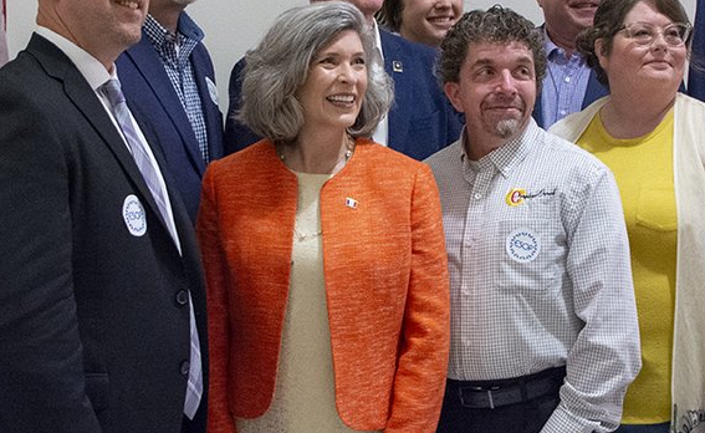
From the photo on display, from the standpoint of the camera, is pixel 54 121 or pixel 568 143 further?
pixel 568 143

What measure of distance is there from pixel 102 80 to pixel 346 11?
0.53 meters

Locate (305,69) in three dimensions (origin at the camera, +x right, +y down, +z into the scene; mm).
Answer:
(-93, -289, 2117)

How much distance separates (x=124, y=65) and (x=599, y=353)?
1.22 meters

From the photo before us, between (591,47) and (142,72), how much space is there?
1.06 m

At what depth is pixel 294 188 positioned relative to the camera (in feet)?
7.08

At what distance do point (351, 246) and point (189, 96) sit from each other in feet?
2.41

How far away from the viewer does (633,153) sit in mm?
2448

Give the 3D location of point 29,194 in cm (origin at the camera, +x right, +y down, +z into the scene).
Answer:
(-50, -3, 164)

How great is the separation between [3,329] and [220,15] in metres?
1.80

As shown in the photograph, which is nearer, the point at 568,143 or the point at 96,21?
the point at 96,21

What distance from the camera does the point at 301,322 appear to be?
211 centimetres

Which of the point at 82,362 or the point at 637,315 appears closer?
the point at 82,362

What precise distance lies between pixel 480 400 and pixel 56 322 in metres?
0.96

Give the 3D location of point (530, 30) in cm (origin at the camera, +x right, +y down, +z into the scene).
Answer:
(38, -40, 231)

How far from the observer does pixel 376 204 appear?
2.14 metres

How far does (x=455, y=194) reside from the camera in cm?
233

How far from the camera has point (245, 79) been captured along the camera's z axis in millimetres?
2205

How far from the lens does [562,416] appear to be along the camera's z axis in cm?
215

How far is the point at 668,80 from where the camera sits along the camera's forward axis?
2394 millimetres

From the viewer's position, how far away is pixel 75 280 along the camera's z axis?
1727 mm
